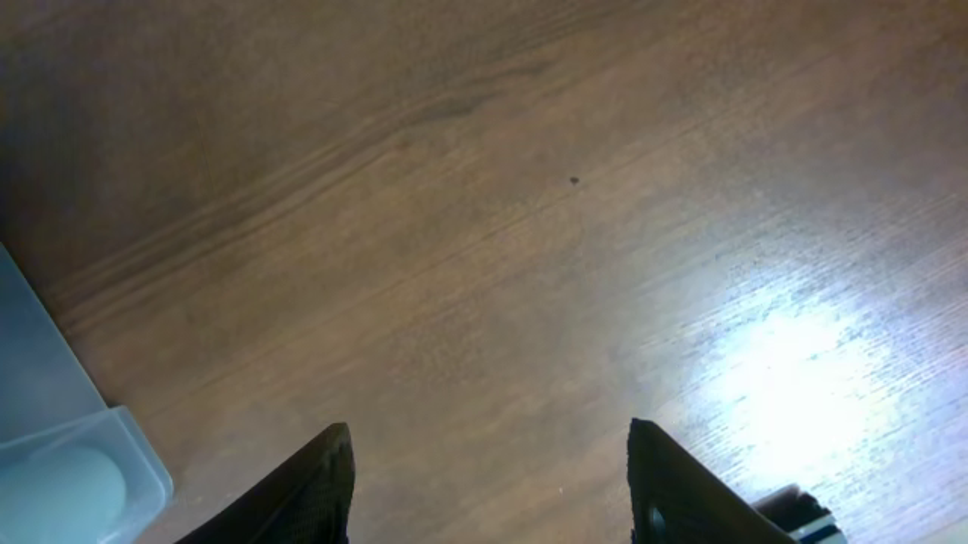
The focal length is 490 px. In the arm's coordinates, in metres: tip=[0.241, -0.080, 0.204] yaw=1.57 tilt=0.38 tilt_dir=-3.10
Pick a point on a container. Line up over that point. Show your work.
Container: at (44, 438)
Going straight down, the gripper lands at: (487, 308)
Gap right in the image ≈ -0.293 m
Gap up in the image ≈ -0.088 m
Image right, in the arm's axes = (cos(yaw), sin(yaw)) = (cos(1.57), sin(1.57)) = (0.001, 1.000)
Image up, in the arm's axes = (-sin(yaw), cos(yaw)) = (-1.000, 0.001)
Move = gap right * image right + gap up * image up = -0.293 * (0.001, 1.000) + (-0.088) * (-1.000, 0.001) = (0.088, -0.293) m
Goal = tip + move = (0.241, -0.080) + (0.088, -0.293) = (0.329, -0.373) m
Length of the move = sqrt(0.088^2 + (-0.293)^2) = 0.306 m
Already lined up (within 0.02 m)? 0.306 >= 0.02, so no
